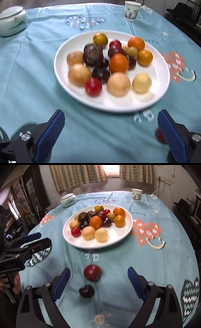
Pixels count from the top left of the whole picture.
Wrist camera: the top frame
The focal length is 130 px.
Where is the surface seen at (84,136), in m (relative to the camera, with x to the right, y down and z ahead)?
(-0.026, 0.086, 0.192)

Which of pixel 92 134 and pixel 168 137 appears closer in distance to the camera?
pixel 168 137

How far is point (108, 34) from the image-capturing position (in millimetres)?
359

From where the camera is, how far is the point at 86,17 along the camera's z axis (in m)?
0.498

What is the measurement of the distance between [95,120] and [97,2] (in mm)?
1123

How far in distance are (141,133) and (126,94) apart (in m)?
0.079

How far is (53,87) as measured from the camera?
9.82 inches

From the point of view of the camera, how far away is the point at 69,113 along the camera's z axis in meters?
0.217

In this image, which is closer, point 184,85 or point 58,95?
point 58,95

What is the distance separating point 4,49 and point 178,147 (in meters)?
0.454

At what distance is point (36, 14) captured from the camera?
19.85 inches

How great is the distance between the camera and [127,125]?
0.210 m

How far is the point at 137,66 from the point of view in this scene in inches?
12.19

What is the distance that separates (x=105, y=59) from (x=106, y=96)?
0.078 metres

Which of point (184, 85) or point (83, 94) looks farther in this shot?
point (184, 85)

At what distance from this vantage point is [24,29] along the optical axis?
1.349 ft

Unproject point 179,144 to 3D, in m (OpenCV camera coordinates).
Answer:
(0.051, 0.043, 0.068)
